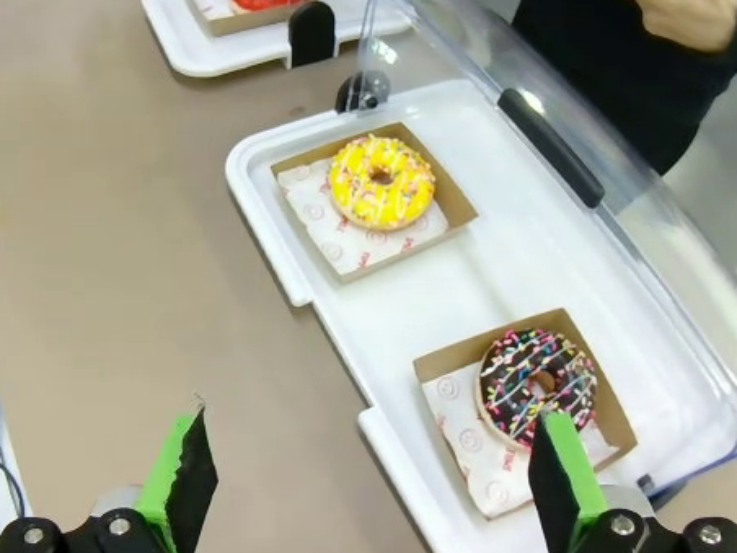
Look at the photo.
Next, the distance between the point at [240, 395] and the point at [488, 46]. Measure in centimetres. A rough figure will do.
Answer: That's roughly 32 centimetres.
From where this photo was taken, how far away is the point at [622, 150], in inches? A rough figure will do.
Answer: The camera is 14 inches from the point at [622, 150].
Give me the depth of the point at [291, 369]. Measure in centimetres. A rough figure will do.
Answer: Roughly 45 centimetres from the viewpoint.
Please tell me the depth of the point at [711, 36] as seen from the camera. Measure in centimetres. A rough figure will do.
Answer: 38 centimetres, roughly.
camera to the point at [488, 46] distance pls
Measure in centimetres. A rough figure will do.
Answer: 40 centimetres.
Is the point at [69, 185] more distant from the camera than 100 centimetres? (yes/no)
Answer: No.
